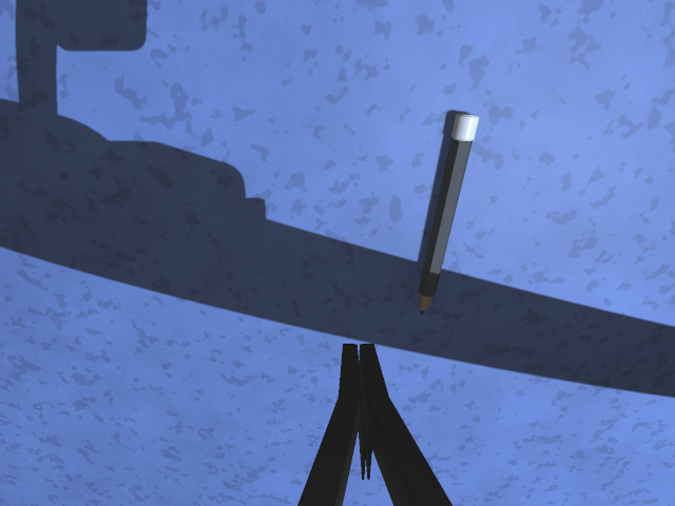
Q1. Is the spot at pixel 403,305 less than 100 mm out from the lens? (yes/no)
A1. No

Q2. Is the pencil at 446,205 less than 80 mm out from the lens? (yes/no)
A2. No

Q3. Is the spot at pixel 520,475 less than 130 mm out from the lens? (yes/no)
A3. No

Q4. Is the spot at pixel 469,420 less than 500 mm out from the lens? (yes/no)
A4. Yes

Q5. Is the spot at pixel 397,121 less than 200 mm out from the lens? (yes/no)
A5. Yes

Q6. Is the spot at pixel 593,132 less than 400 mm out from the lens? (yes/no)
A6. Yes

